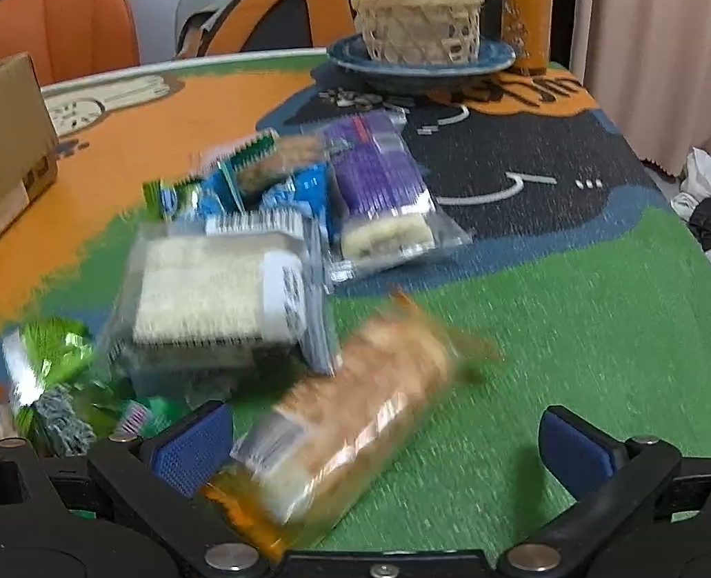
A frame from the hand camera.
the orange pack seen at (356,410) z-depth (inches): 6
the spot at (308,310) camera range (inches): 6
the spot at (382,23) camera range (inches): 14
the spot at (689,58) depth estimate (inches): 53
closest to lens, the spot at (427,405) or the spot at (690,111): spot at (427,405)
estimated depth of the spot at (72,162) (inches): 14
